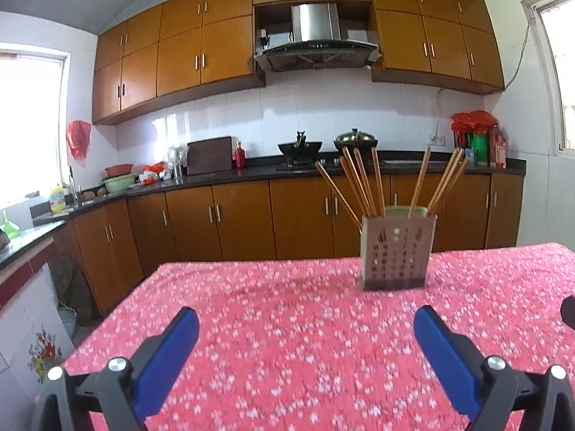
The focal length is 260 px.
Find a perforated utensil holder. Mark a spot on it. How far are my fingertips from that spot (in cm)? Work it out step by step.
Where the fingertips would meet: at (307, 305), depth ≈ 13.1 cm
Perforated utensil holder: at (397, 245), depth ≈ 43.5 cm
Ahead = object depth − fingertip depth = 43.5 − 13.1 = 30.4 cm
Right of the fingertips ≈ 15.7 cm
Down from the fingertips ≈ -2.1 cm
Distance = √(ahead² + right² + down²) = √(30.4² + 15.7² + (-2.1)²) = 34.3 cm
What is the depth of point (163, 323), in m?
0.379
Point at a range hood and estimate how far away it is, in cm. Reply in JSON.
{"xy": [317, 46], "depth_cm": 139.2}
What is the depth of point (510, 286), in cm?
41.0
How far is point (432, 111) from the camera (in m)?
1.891
